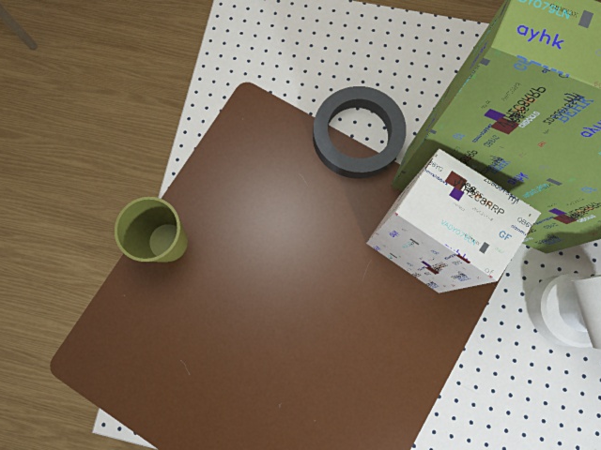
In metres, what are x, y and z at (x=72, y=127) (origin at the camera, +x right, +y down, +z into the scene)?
(-0.689, -0.296, 1.368)

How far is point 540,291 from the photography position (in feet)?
1.72

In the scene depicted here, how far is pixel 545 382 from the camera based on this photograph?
0.53 metres

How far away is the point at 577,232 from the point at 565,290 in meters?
0.08

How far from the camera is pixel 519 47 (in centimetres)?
28.4

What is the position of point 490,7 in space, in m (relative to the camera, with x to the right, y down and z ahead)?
(0.583, -0.673, 1.472)

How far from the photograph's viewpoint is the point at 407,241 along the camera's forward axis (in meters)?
0.45

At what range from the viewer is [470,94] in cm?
33.6

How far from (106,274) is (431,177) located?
3.633 ft

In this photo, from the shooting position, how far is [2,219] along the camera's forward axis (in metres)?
1.31

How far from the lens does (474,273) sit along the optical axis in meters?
0.41

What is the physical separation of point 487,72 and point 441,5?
4.395ft

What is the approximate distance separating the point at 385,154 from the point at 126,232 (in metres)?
0.31

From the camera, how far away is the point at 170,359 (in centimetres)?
52.3

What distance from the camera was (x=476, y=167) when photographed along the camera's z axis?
43.2 centimetres

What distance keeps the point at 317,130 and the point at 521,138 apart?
0.819 feet

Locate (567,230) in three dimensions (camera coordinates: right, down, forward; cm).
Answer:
(26.1, 0.5, 47.3)

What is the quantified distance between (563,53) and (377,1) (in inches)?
52.44
